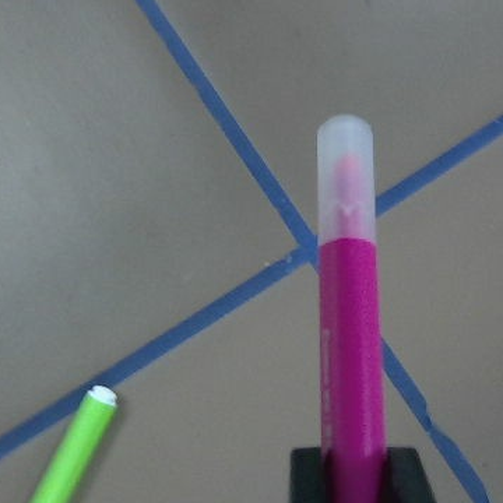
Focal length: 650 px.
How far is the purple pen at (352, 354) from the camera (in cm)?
16.2
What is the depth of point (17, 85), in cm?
37.4
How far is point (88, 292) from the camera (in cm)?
35.1
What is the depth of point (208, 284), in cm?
35.6
